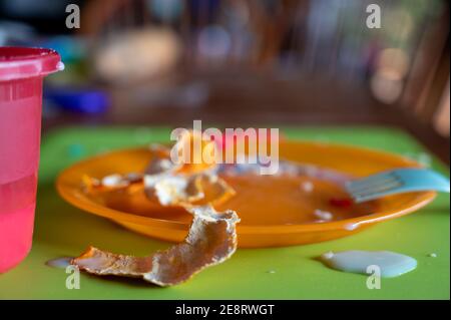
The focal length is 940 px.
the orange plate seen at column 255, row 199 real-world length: 0.193 m
